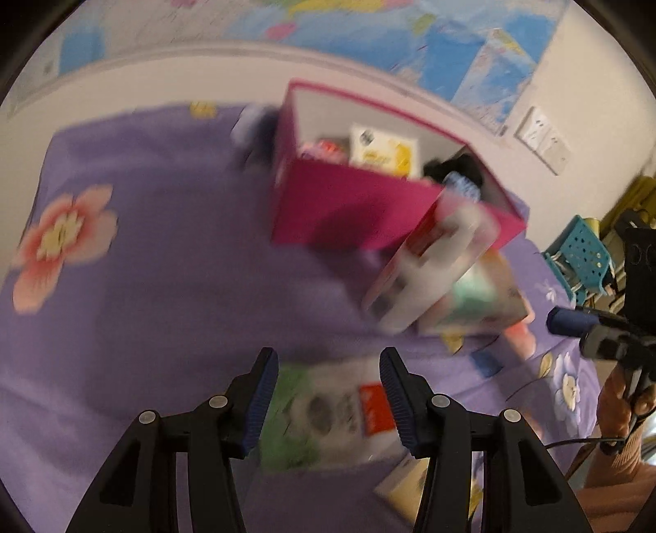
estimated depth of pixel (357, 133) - 253 mm
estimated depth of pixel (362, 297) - 209 mm
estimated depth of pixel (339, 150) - 271 mm
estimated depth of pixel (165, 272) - 163 mm
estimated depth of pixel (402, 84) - 265 mm
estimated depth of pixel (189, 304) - 158 mm
